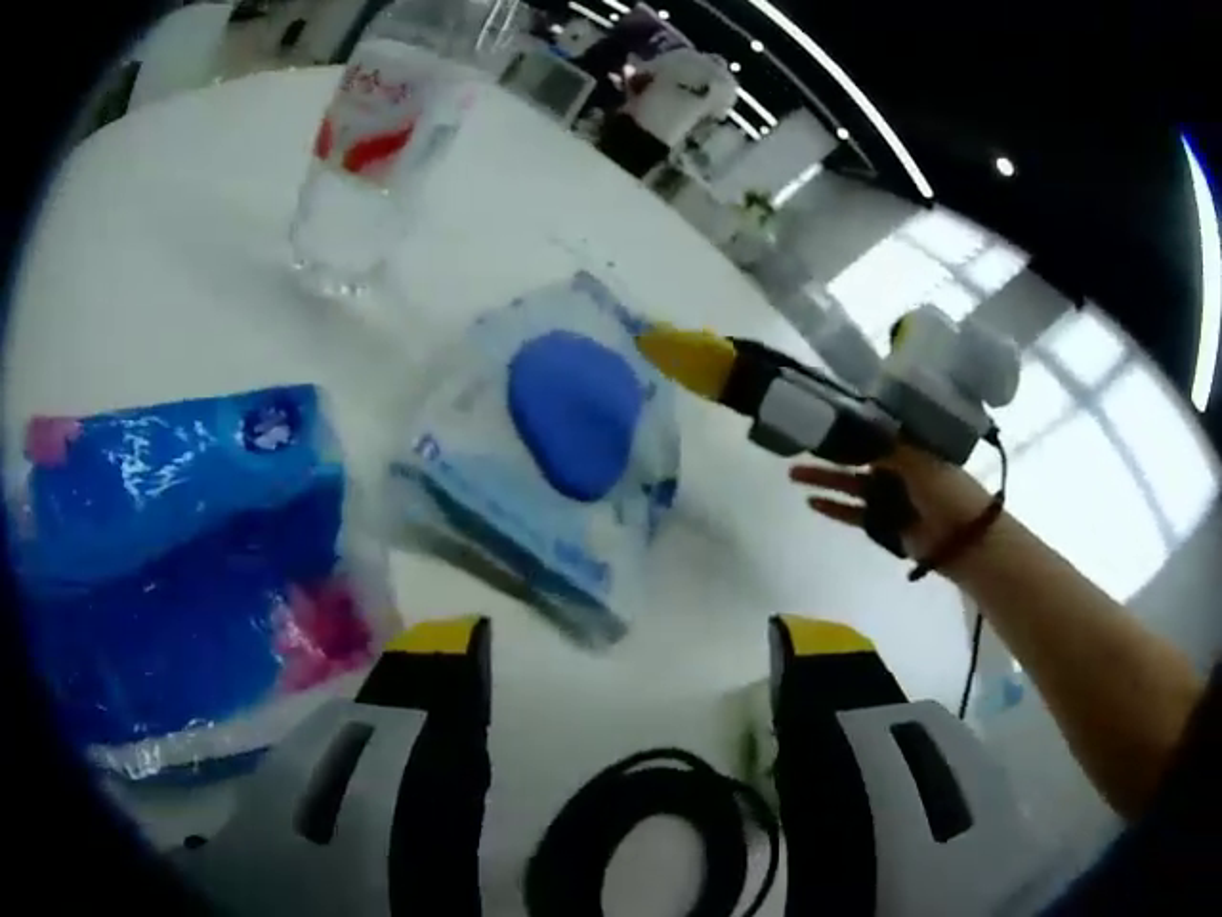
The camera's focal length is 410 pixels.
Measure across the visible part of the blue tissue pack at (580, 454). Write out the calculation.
Real span ≈ 12.9 cm
Edges: (438, 360), (665, 510)
Span in the image = √((665 − 438)² + (510 − 360)²) = 272 px
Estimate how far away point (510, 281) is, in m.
0.233
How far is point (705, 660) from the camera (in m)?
0.175
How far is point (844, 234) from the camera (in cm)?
387.5
